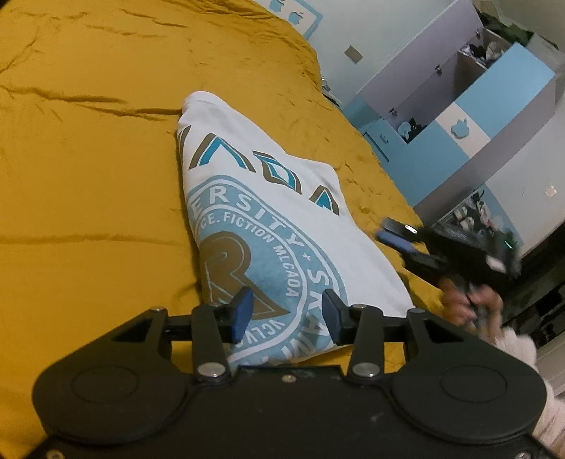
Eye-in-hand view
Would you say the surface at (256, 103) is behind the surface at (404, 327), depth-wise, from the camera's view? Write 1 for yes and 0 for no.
1
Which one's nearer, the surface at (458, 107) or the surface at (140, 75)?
the surface at (140, 75)
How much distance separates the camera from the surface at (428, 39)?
4.6 ft
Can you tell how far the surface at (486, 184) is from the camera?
5.9 ft
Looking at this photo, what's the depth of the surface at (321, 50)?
5.8 ft
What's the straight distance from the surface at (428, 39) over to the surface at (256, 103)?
6.4 ft
